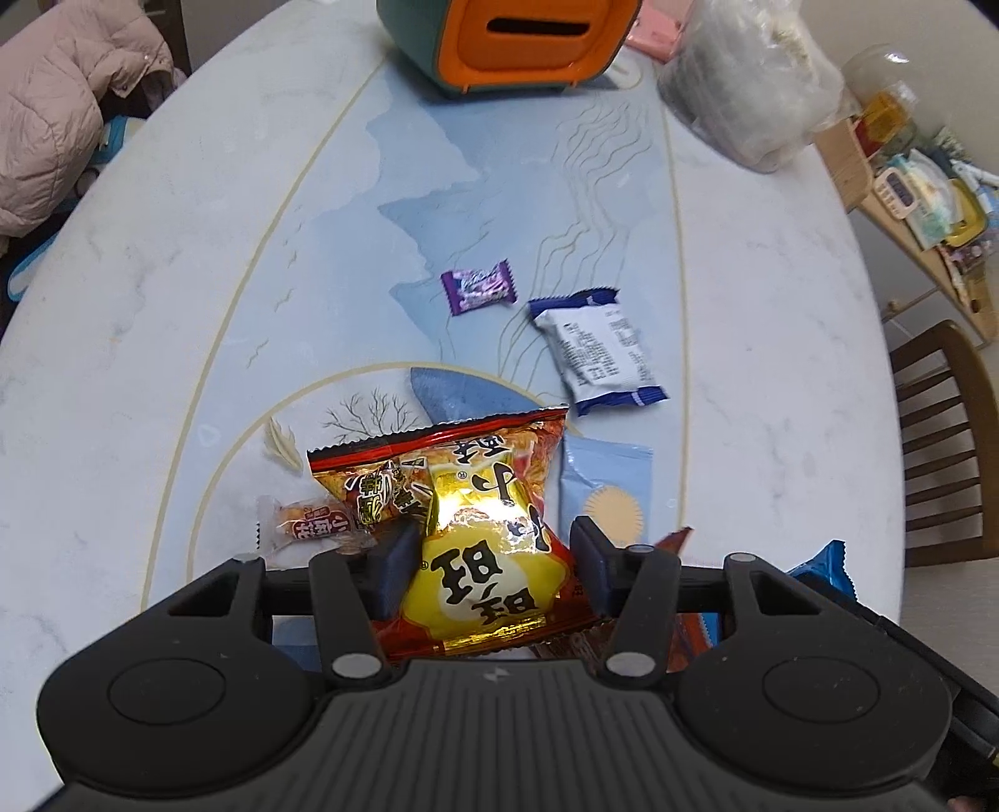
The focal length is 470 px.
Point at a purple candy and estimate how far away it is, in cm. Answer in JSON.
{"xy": [469, 288], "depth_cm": 27.0}
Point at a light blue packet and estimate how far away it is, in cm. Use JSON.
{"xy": [605, 480], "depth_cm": 26.4}
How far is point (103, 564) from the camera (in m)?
0.178
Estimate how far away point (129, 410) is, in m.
0.206
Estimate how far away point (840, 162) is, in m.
0.486
